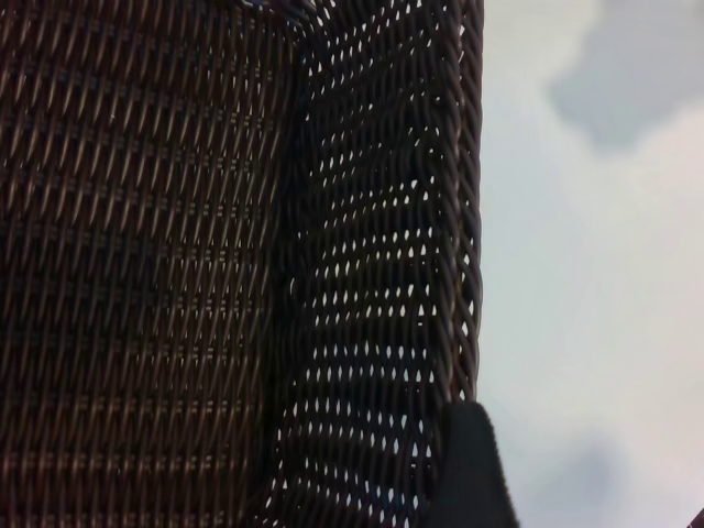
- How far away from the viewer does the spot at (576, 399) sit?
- 32.3 cm.
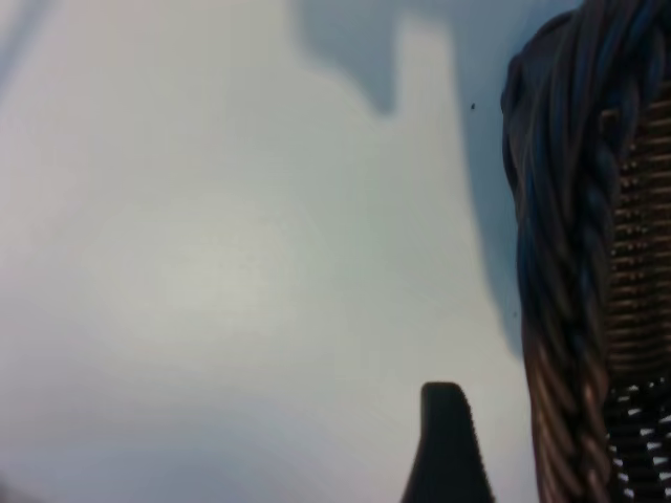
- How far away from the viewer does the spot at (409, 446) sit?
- 23.1 cm.
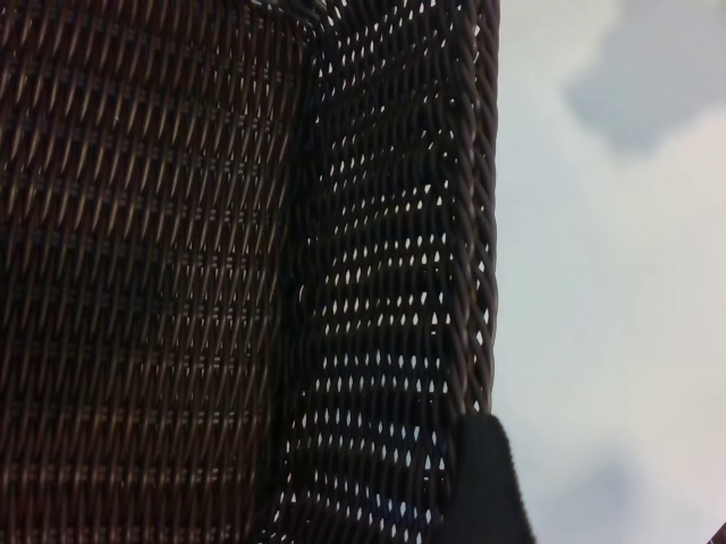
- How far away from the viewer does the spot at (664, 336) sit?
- 36.1 cm.
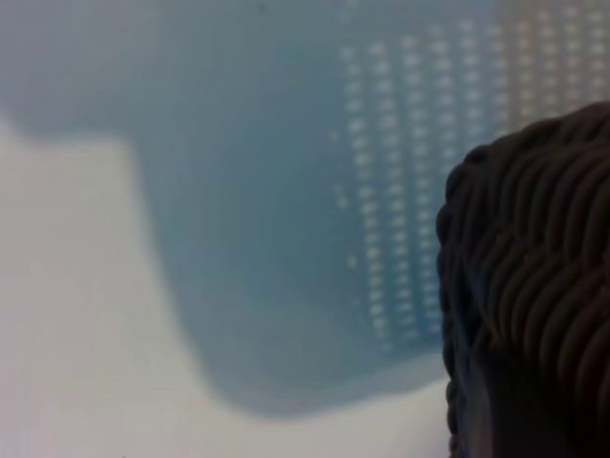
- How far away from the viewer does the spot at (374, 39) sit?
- 16.4 cm.
